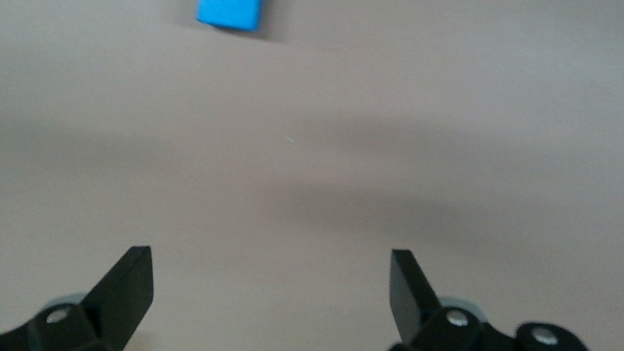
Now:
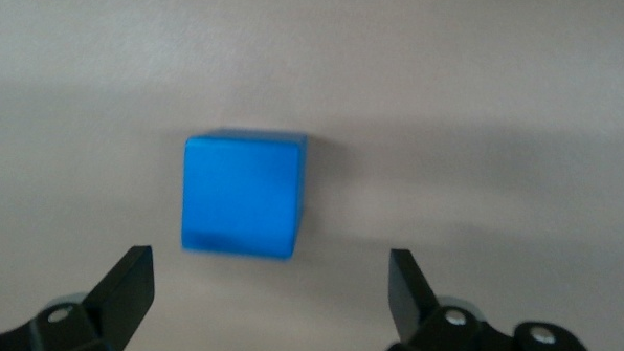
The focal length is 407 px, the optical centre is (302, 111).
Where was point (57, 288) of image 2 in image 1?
[113, 64]
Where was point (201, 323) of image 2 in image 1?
[199, 88]
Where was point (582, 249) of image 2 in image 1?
[409, 56]
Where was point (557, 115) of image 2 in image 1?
out of view
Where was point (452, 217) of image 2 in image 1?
[343, 33]
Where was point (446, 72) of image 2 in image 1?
out of view
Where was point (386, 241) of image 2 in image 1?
[306, 45]
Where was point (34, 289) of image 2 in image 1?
[98, 64]
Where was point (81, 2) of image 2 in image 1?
out of view
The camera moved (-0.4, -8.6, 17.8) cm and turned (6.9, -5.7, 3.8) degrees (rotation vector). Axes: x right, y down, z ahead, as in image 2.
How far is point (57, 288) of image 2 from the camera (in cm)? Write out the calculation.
Same point in image 1: (113, 64)
Lens distortion: small
With the camera's turn undone = (113, 64) rotated by (-6.9, 5.7, -3.8) degrees = (160, 125)
Shift in y = 125 - 288 = -163 px
Pixels from centre = 125 - 111 = 14 px
Depth = (focal length * move down - pixels from centre * move ahead) / shift = (407 * (-8.6) - 14 * 17.8) / (-163) = (-3500.2 - 249.2) / (-163) = -3749.4 / (-163) = 23.0 cm
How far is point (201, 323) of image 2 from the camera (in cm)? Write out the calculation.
Same point in image 1: (199, 88)
Lens distortion: small
With the camera's turn undone = (199, 88) rotated by (-6.9, 5.7, -3.8) degrees = (241, 142)
Shift in y = 142 - 323 = -181 px
Pixels from centre = 142 - 111 = 31 px
Depth = (focal length * move down - pixels from centre * move ahead) / shift = (407 * (-8.6) - 31 * 17.8) / (-181) = (-3500.2 - 551.8) / (-181) = -4052 / (-181) = 22.4 cm
